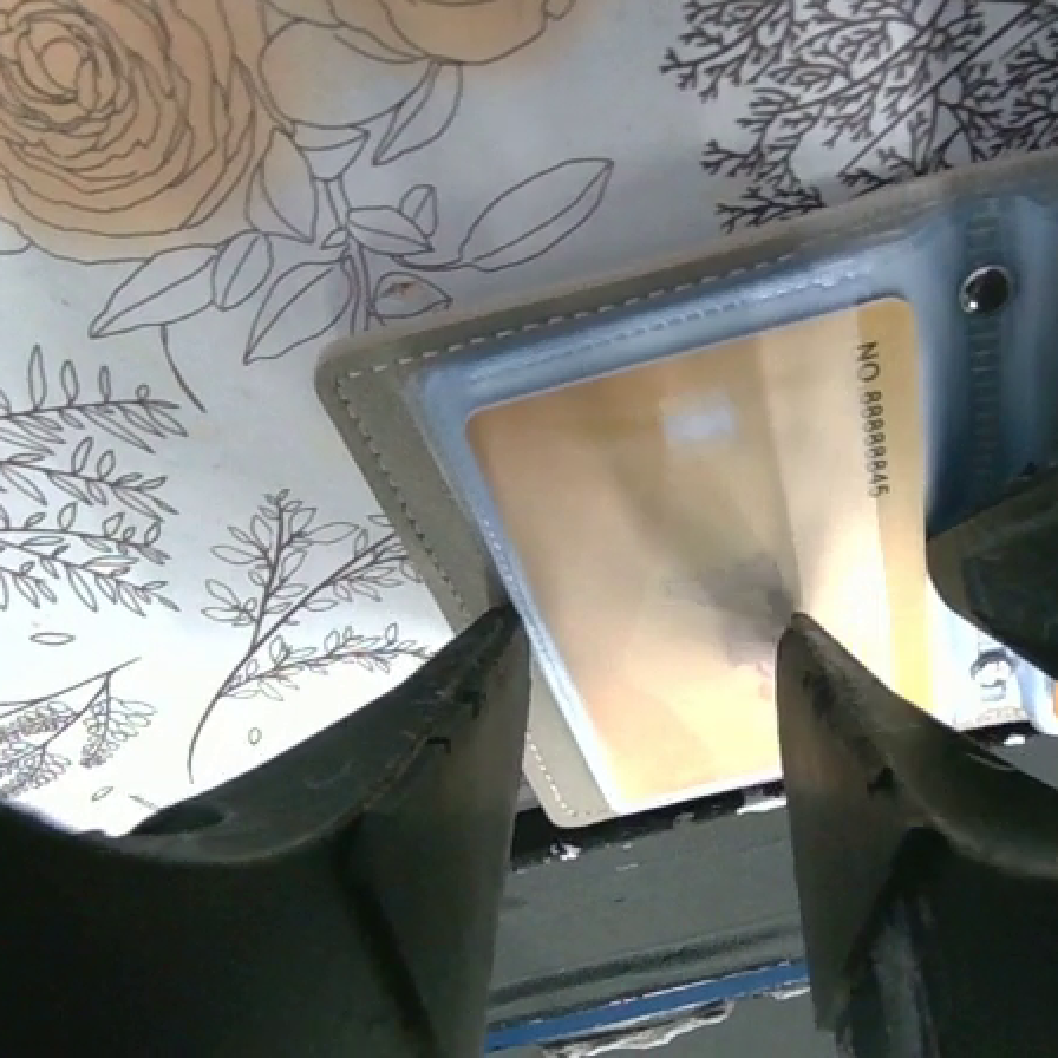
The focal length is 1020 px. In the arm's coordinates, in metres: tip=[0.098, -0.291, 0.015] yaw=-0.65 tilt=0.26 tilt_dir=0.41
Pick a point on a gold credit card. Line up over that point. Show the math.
Gold credit card: pixel (704, 478)
Spot straight below the gripper: (649, 629)
Error right in the image ≈ 0.008 m
Error up in the image ≈ 0.026 m
Image right, in the arm's axes = (cos(yaw), sin(yaw)) = (cos(-0.65), sin(-0.65)) = (0.796, -0.605)
Image up, in the arm's axes = (-sin(yaw), cos(yaw)) = (0.605, 0.796)
Move = error right × image right + error up × image up = 0.008 × (0.796, -0.605) + 0.026 × (0.605, 0.796) = (0.022, 0.016) m
New position = tip + move = (0.098, -0.291) + (0.022, 0.016) = (0.120, -0.275) m
Length of the move = √(0.022² + 0.016²) = 0.027 m
Lined up before the move (within 0.02 m)? 0.027 ≥ 0.02, so no
